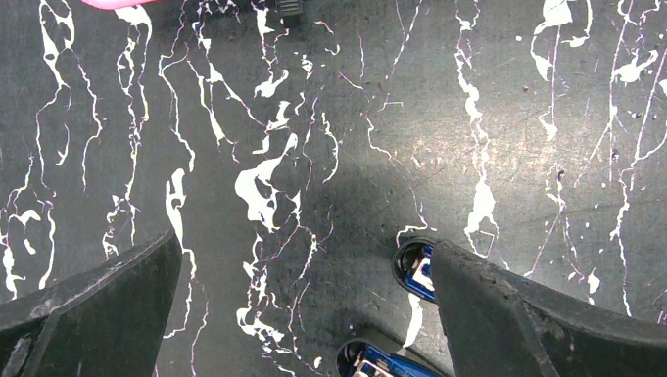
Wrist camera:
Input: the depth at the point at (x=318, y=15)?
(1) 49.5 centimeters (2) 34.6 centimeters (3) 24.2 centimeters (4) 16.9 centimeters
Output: 3
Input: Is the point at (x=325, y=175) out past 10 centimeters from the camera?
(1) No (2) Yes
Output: 2
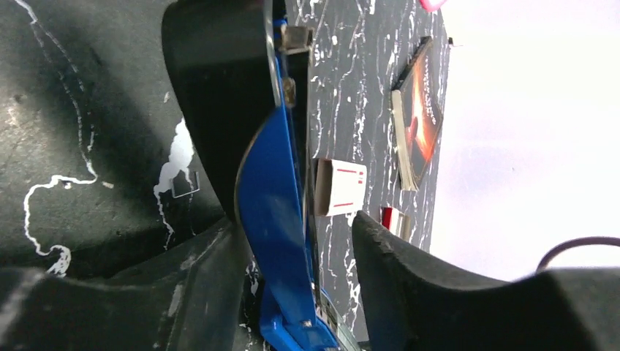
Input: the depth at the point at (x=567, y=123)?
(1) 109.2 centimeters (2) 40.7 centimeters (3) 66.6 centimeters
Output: 3
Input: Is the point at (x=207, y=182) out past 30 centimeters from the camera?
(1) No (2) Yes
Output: 1
